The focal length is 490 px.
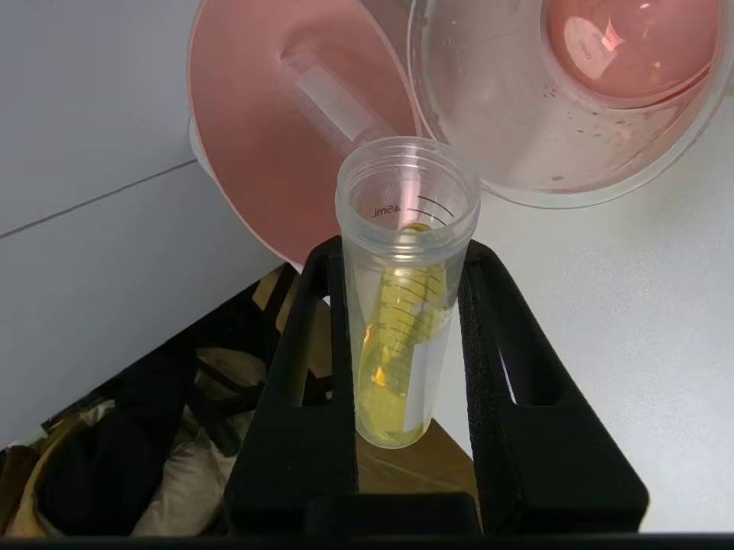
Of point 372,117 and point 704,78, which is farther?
point 372,117

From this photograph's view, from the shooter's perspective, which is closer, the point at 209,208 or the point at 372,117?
the point at 372,117

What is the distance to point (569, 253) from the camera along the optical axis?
0.263 m

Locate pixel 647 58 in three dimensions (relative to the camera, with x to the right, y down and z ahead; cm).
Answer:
(11.4, -8.8, 19.9)

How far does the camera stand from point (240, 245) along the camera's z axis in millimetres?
682

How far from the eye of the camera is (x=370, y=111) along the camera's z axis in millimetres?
244

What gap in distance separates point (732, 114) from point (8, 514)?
1136 mm

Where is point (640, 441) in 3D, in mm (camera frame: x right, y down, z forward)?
(161, 98, 291)

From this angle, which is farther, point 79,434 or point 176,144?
point 79,434

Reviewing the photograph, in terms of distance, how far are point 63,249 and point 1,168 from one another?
10.9cm

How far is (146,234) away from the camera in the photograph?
0.470 m

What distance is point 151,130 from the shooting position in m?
0.373

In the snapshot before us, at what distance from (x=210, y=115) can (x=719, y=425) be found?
31.9cm

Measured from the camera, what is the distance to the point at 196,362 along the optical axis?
945 millimetres

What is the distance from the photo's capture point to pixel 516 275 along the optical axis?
0.290 metres

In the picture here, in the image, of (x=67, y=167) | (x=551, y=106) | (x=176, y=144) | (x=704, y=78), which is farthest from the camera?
(x=176, y=144)

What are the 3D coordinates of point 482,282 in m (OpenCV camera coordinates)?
(0.026, 0.002, 0.111)

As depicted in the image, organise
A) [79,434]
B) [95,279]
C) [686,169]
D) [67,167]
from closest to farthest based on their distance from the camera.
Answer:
[686,169] → [67,167] → [95,279] → [79,434]

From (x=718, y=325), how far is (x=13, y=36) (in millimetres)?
371

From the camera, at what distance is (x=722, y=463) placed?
0.265 m

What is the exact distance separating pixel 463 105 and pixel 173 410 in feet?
2.641

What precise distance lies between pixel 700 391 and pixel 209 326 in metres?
0.938

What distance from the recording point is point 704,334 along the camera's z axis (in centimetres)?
23.9
